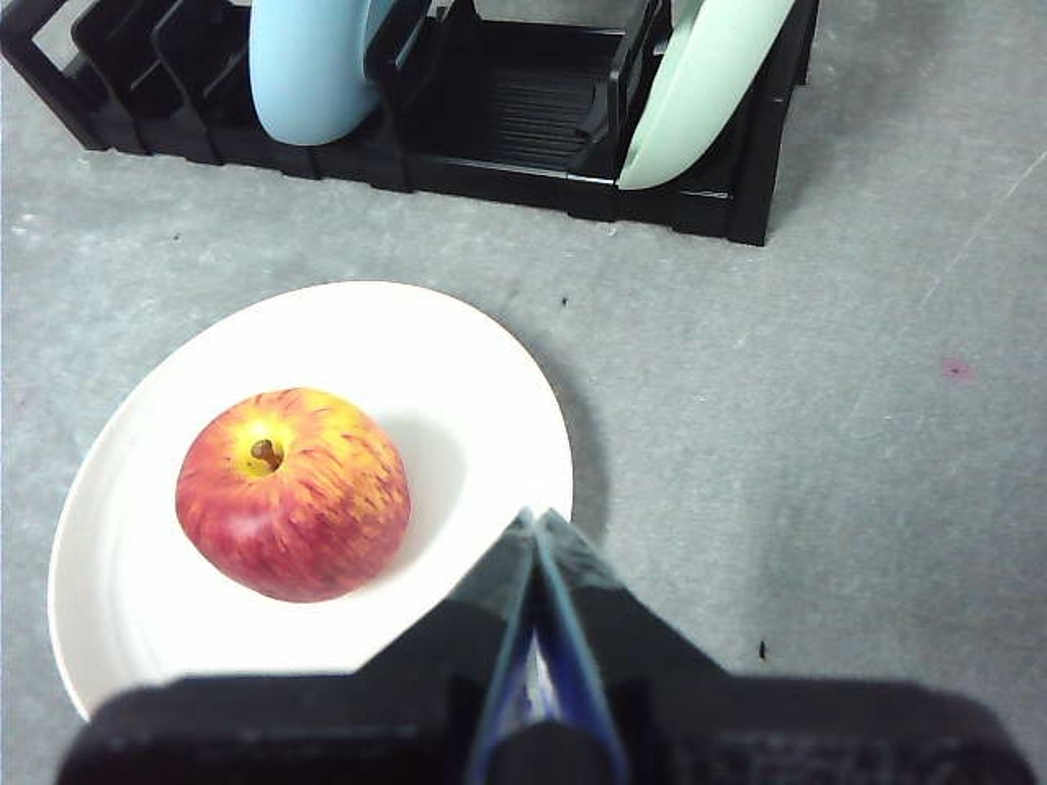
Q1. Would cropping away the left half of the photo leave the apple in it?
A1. No

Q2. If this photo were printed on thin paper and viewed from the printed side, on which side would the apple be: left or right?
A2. Left

